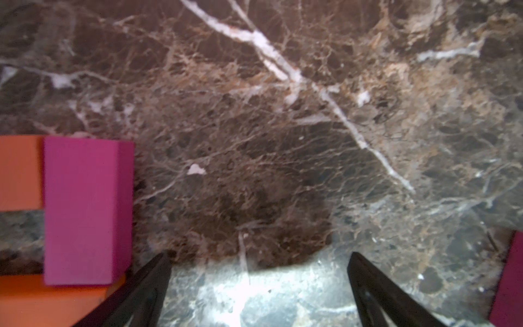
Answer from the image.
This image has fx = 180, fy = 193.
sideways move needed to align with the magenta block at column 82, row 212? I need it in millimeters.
75 millimeters to the left

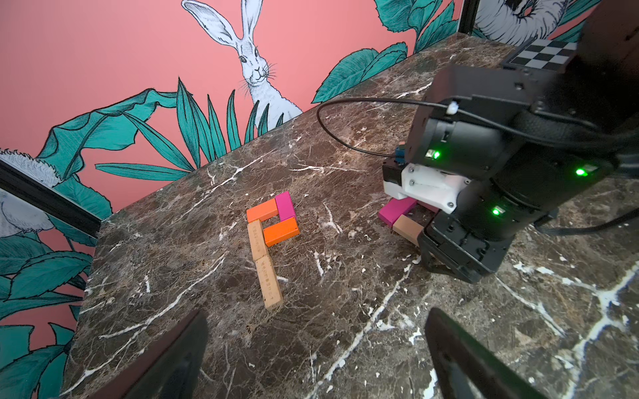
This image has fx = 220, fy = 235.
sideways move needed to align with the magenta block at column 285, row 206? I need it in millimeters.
53 millimeters to the left

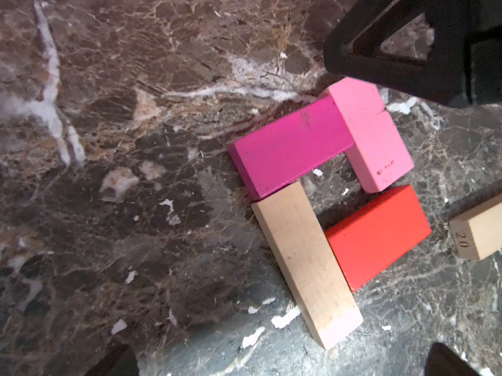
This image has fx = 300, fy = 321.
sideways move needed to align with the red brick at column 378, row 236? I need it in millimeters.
53 millimeters to the right

